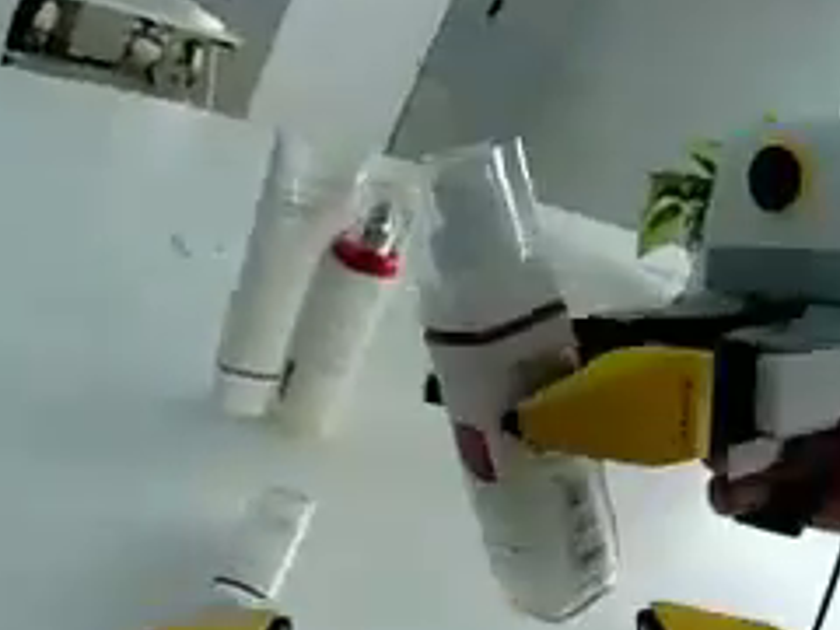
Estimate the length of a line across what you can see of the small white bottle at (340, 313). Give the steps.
True span ≈ 15.5 cm
Endpoints: (294, 428), (387, 201)
Span in pixels = √((387 - 294)² + (428 - 201)²) = 245 px
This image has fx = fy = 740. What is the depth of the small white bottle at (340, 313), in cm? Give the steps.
Distance from the camera = focal length × true span / span in pixels = 740 × 15.5 / 245 = 46.8 cm
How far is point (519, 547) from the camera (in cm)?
16.6
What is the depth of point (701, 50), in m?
2.975
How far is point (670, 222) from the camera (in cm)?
126.8
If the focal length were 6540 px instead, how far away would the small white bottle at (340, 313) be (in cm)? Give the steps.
Distance from the camera = focal length × true span / span in pixels = 6540 × 15.5 / 245 = 413.8 cm
